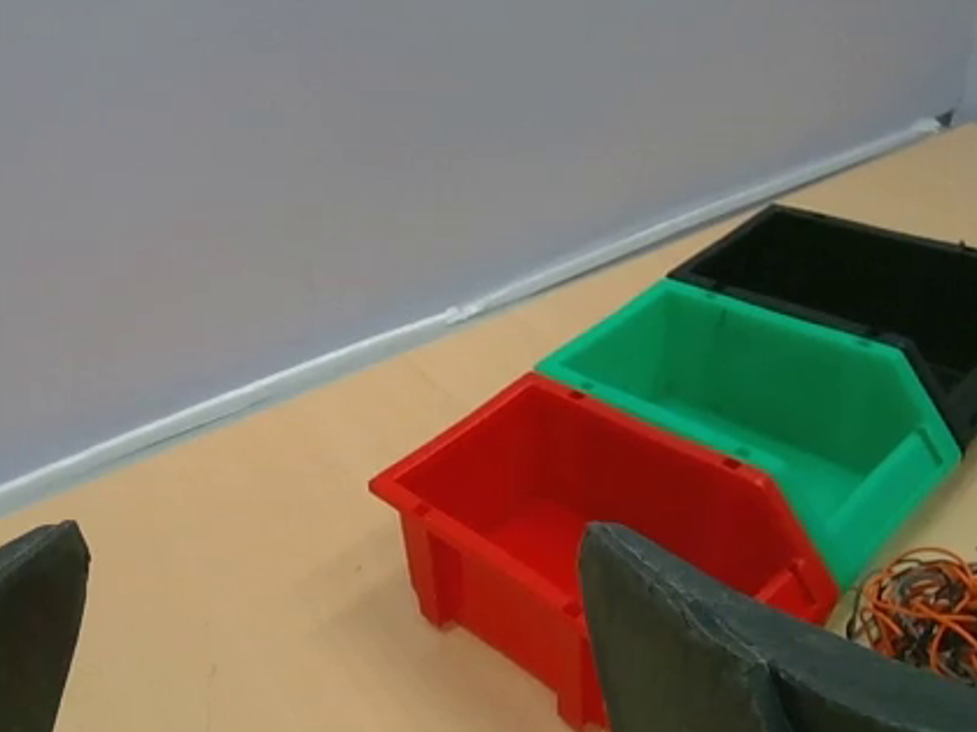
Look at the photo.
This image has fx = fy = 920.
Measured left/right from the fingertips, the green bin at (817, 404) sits 10 inches right.
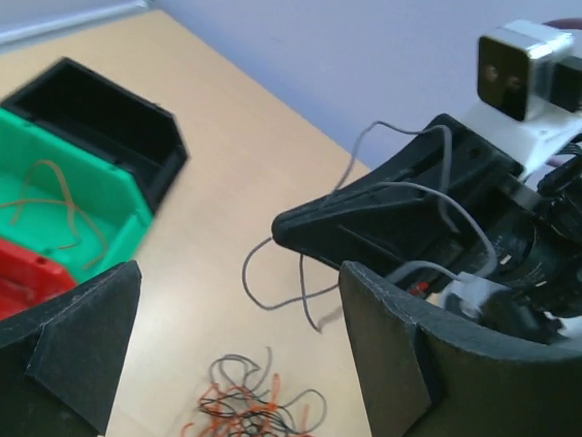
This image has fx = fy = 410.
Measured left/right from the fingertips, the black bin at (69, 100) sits 9 inches left.
